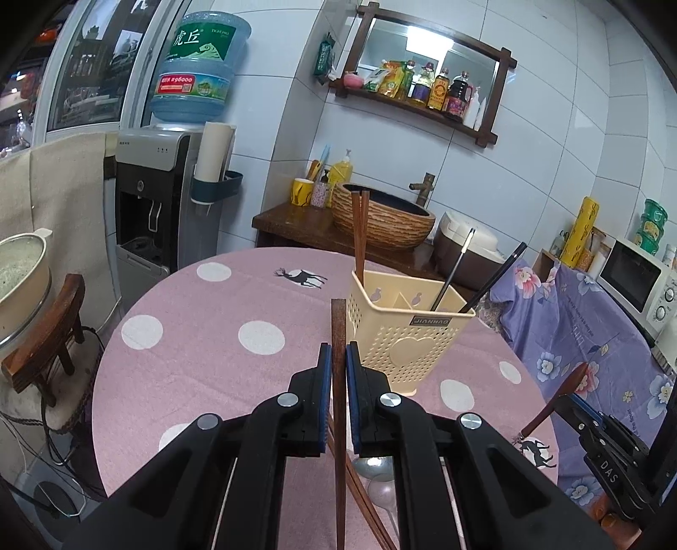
Would you say the pink dotted table located at (203,339) is behind the cream utensil basket located at (406,334), depth-wise, from the camera's view? True or false? true
What's the distance from my viewpoint to pixel (505,370)? Reply in plain English. Depth: 43.8cm.
how far away is pixel (498,182) from the camera in this shot
Reply in plain English. The depth is 98.2cm.
Compare the depth of pixel (203,160) and pixel (537,293); which is closer to the camera? Reply in plain English. pixel (203,160)
The brown chopstick located at (337,326): less than 8cm from camera? True or false? false
